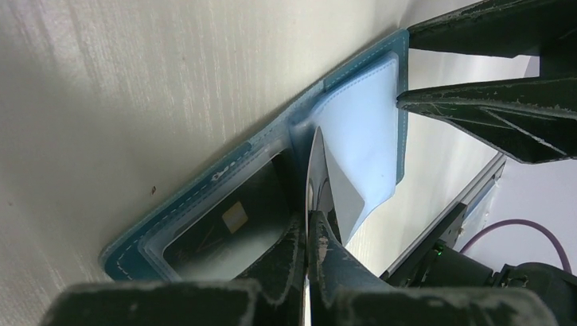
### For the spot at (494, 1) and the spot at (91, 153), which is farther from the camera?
The spot at (494, 1)

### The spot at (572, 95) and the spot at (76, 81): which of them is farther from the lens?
The spot at (572, 95)

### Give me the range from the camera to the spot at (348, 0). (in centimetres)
13.6 cm

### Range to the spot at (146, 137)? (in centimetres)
9.8 cm

